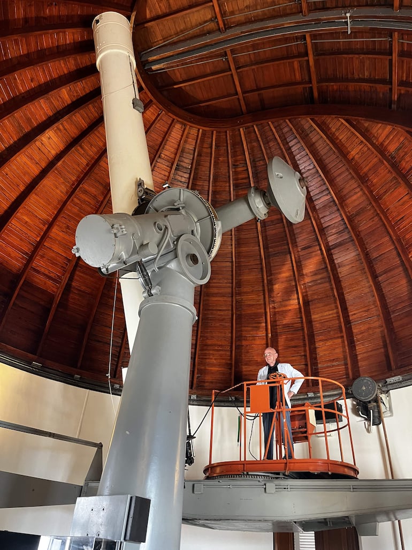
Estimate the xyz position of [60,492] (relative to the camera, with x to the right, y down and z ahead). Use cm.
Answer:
(-236, 352, 723)

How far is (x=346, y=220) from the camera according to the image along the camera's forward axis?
10.1 metres

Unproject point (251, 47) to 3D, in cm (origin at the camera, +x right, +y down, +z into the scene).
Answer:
(87, -431, 846)

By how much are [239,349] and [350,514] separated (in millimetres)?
6258

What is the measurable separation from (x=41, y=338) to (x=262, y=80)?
288 inches

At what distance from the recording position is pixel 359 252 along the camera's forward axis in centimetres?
1018

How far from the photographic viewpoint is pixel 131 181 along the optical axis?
4734 millimetres

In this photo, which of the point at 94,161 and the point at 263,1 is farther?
the point at 94,161

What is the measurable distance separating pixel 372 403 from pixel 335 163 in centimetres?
526

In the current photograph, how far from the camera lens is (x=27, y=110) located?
8586mm

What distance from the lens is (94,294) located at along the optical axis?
10.8m

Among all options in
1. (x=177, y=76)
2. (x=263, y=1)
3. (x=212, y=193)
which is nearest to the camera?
(x=263, y=1)

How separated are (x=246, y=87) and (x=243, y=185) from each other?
2405mm

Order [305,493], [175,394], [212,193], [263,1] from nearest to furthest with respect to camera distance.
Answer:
[175,394]
[305,493]
[263,1]
[212,193]

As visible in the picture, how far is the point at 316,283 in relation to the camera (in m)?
10.9

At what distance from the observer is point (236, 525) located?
641 centimetres

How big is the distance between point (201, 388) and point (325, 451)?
321 cm

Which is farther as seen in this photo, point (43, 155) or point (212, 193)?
point (212, 193)

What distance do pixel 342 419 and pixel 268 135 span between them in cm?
653

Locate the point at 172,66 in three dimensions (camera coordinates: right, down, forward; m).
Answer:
(-0.65, -4.08, 8.73)

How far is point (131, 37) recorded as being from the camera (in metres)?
7.46

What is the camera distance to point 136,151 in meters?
5.07
